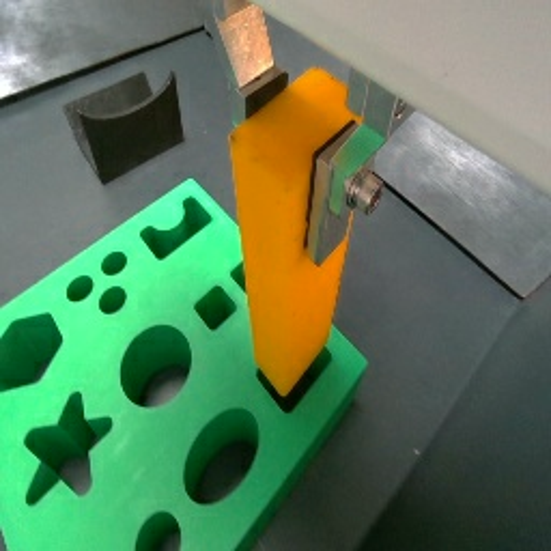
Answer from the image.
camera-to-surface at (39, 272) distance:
36 centimetres.
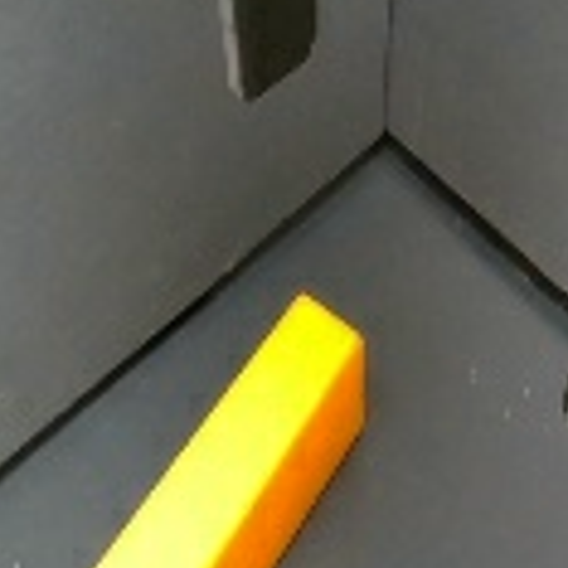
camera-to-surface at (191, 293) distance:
36 centimetres.
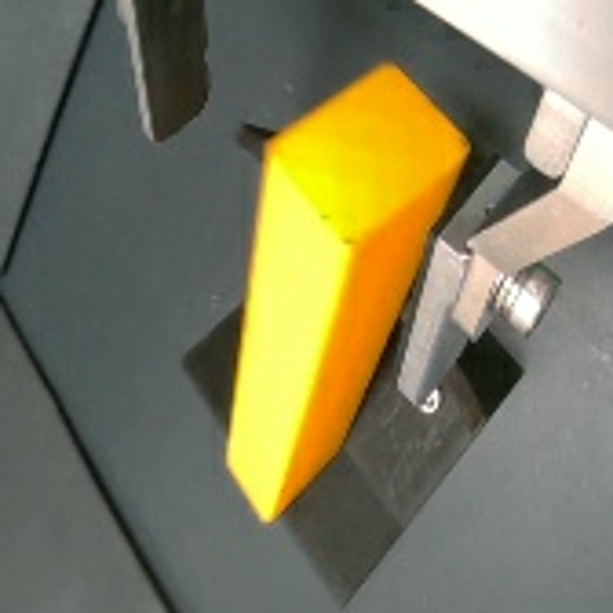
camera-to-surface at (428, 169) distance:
15 centimetres.
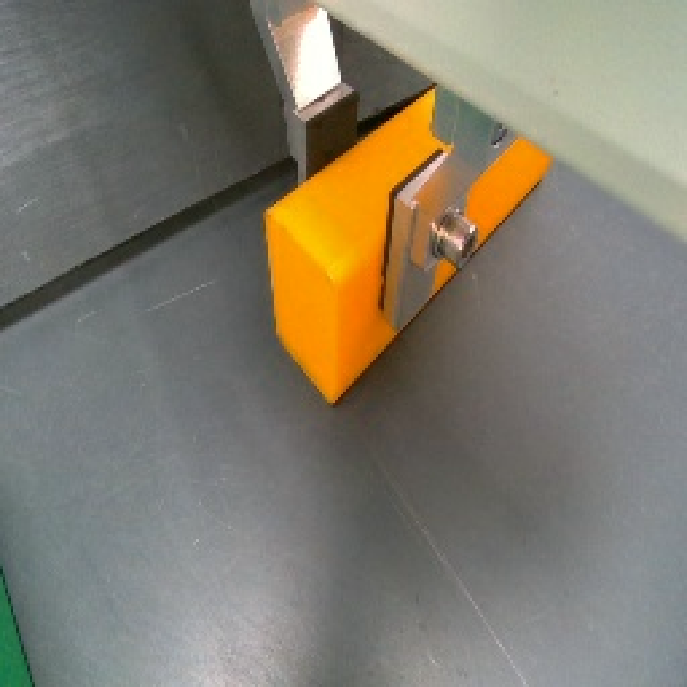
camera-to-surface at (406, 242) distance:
12 centimetres.
